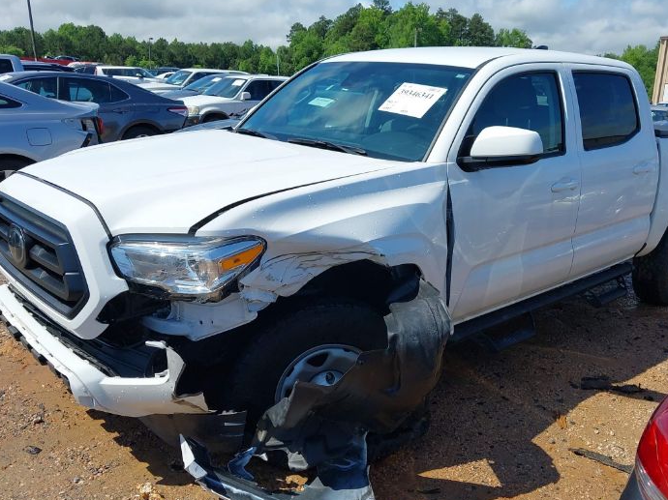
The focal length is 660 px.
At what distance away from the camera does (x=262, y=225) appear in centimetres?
262

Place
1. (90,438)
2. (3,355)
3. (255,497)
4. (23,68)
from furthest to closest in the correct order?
1. (23,68)
2. (3,355)
3. (90,438)
4. (255,497)

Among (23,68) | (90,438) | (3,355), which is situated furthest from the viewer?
(23,68)

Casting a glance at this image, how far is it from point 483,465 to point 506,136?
1607 millimetres

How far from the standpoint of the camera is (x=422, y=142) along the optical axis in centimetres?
338

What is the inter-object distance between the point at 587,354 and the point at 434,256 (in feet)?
6.66

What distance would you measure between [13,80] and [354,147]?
31.5 ft

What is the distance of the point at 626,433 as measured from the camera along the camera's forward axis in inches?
141

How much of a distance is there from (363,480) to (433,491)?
431 mm

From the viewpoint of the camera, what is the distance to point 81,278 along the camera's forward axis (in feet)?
8.67

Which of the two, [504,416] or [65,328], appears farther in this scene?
[504,416]

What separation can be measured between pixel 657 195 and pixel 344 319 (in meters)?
3.11

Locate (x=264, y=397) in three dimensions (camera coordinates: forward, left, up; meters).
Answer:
(2.80, 0.29, -0.62)

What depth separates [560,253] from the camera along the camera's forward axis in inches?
158

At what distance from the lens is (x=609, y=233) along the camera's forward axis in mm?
4434

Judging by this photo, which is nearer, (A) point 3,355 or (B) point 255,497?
(B) point 255,497

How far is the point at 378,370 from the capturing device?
269cm

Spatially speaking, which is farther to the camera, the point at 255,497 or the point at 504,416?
the point at 504,416

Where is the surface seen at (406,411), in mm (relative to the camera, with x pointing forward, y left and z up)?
(2888, -316, -708)

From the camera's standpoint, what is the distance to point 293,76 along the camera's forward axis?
14.9 feet

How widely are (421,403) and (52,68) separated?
771 inches

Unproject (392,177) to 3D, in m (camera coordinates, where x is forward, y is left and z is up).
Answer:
(3.07, -0.27, 0.34)

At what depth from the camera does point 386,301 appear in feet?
10.3
